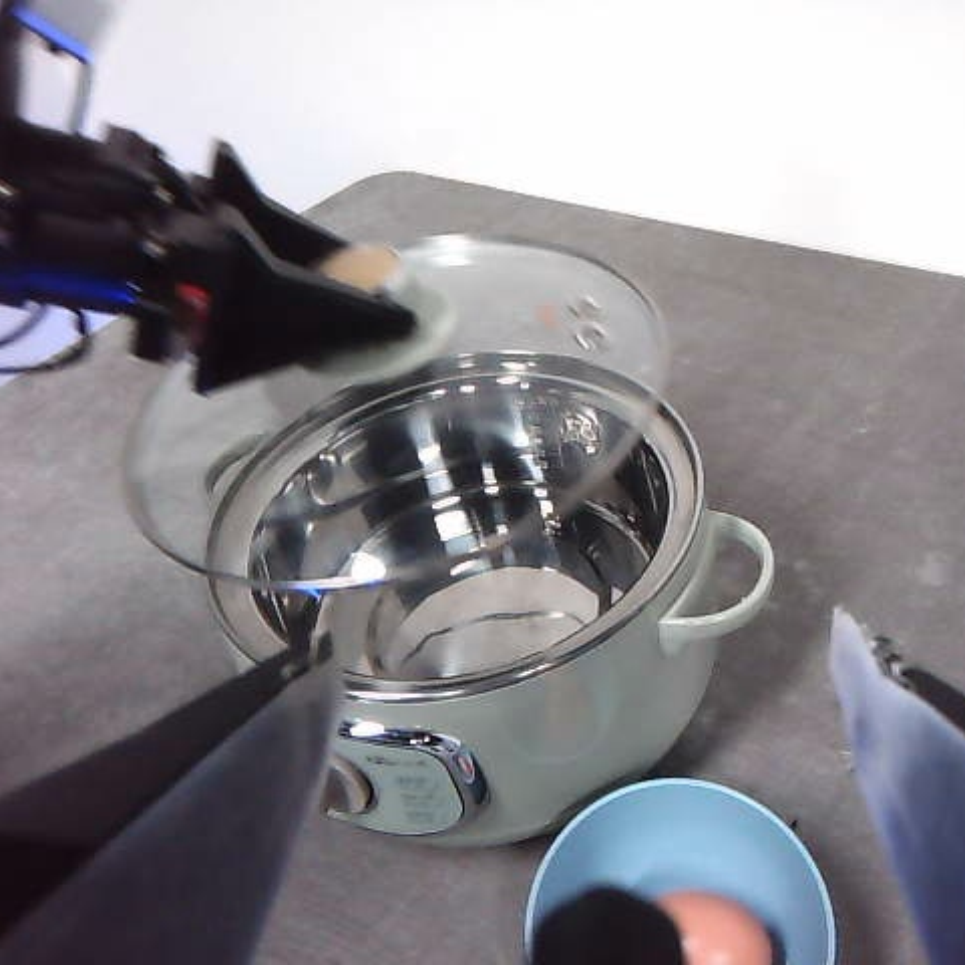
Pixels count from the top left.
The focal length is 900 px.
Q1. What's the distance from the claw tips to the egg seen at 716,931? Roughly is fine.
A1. 11 inches

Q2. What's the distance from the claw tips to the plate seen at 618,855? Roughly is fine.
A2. 12 inches

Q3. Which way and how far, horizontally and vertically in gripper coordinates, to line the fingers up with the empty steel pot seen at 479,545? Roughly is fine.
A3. 3 inches to the left, 6 inches down

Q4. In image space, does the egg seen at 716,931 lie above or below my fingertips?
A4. below

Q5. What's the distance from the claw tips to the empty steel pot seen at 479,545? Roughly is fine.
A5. 16 inches

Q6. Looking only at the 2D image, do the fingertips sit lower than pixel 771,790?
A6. no

